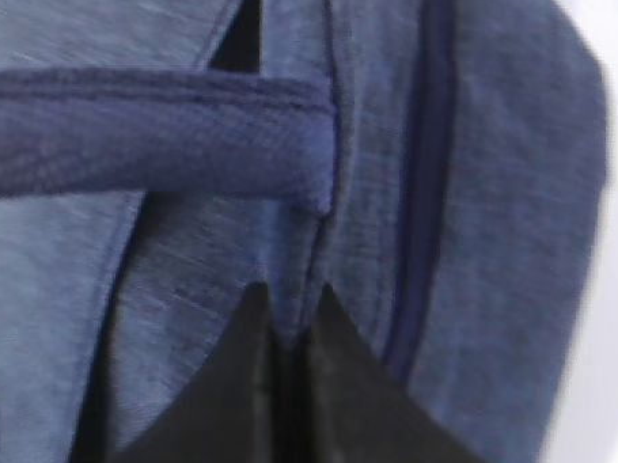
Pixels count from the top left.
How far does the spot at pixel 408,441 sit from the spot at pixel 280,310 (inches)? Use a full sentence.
The estimated distance from the spot at pixel 408,441 to the spot at pixel 280,310 is 1.5 in.
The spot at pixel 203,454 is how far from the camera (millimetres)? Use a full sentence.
The spot at pixel 203,454 has a depth from the camera of 71 mm.
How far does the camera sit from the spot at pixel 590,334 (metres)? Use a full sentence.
Seen from the camera, the spot at pixel 590,334 lies at a depth of 0.254 m.
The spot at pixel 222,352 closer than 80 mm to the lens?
No
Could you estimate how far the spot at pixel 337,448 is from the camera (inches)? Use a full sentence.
Relative to the camera, the spot at pixel 337,448 sits at a depth of 2.9 in.
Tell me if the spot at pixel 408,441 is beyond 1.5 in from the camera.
Yes
